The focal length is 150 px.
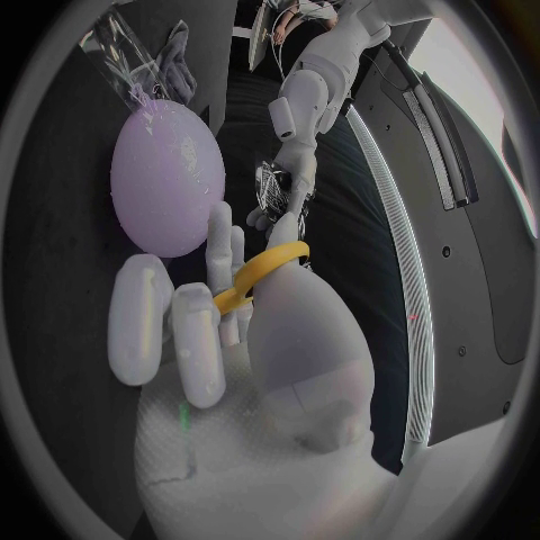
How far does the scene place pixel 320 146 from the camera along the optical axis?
132.7 centimetres

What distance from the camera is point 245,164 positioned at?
98.5 cm

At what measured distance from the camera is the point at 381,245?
1.140 meters

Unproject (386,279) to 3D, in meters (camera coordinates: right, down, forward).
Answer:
(1.017, 0.066, 1.041)

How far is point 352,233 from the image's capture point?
1.071 meters

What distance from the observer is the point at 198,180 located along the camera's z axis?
5.71 inches

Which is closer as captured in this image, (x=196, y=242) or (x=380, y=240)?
(x=196, y=242)

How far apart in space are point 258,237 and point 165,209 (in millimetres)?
692

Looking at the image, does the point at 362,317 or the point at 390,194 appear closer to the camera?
the point at 362,317

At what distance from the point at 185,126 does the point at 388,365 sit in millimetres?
1406

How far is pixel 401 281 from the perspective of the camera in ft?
3.555

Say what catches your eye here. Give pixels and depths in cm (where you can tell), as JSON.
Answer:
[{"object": "balloon", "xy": [167, 177], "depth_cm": 12.0}, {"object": "packet", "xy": [273, 186]}]

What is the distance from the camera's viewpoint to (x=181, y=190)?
0.135 metres

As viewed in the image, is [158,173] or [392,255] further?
[392,255]

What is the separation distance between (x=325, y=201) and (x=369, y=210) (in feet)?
1.848

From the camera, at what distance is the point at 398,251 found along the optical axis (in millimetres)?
1134

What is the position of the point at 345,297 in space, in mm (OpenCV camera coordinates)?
(508, 142, 880)

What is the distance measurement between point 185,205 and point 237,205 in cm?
77.4
